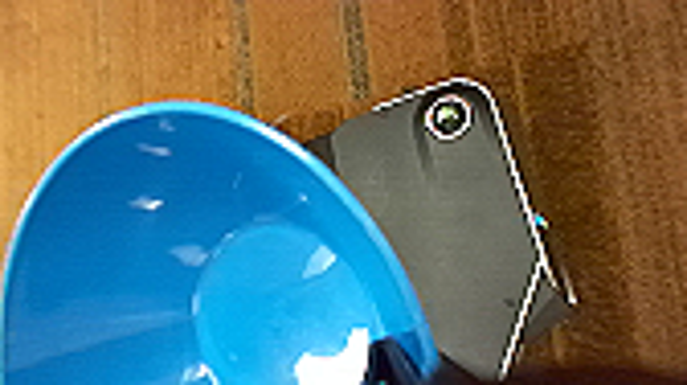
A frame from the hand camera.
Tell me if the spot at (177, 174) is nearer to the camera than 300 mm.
yep
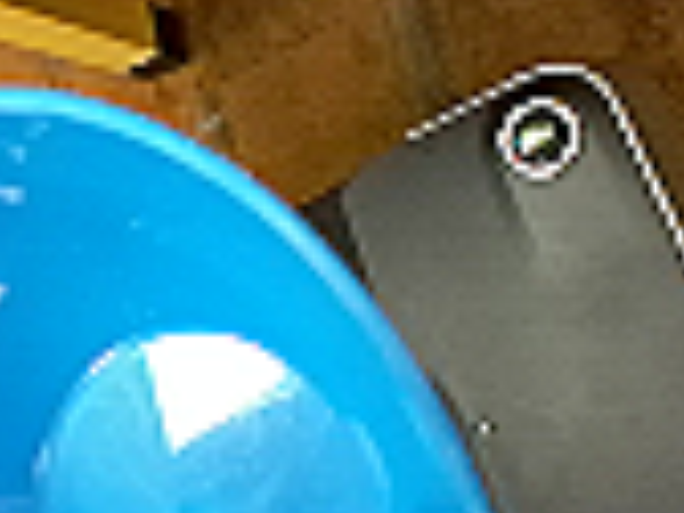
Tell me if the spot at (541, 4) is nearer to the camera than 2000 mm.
yep
